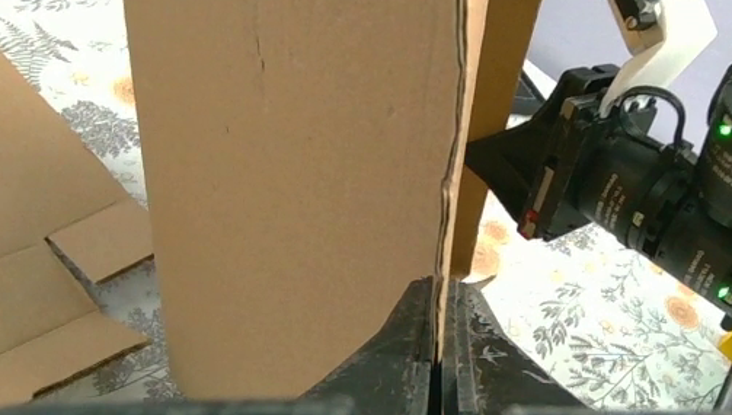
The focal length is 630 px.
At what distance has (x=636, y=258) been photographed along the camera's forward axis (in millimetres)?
607

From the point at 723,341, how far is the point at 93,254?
535 mm

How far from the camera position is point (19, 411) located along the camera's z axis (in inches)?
1.43

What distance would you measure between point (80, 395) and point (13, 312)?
61 mm

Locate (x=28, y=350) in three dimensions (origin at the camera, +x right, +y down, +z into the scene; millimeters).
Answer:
(-179, 77, 361)

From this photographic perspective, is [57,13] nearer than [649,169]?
No

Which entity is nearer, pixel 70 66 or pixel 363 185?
pixel 363 185

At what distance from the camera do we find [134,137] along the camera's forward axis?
0.509 meters

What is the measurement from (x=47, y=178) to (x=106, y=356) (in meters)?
0.153

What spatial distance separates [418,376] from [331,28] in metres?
0.084

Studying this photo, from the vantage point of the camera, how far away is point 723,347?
0.549 meters

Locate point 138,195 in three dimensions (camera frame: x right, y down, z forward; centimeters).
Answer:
(-15.7, -0.8, 46.8)

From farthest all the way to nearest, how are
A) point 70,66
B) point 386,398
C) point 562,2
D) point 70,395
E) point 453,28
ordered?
point 562,2
point 70,66
point 70,395
point 453,28
point 386,398

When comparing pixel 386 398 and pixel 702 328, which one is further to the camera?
pixel 702 328

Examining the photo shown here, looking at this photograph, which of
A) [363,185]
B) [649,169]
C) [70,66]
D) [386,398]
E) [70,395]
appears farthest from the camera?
[70,66]

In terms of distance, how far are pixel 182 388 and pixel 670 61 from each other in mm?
309

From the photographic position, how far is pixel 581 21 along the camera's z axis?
794mm

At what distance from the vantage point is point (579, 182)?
32.8cm

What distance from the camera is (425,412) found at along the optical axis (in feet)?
0.250

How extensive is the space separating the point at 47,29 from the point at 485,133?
392mm

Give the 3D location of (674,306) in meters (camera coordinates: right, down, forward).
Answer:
(0.302, 0.097, 0.574)

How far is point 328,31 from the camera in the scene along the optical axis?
5.60 inches

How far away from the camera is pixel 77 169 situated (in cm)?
46.1
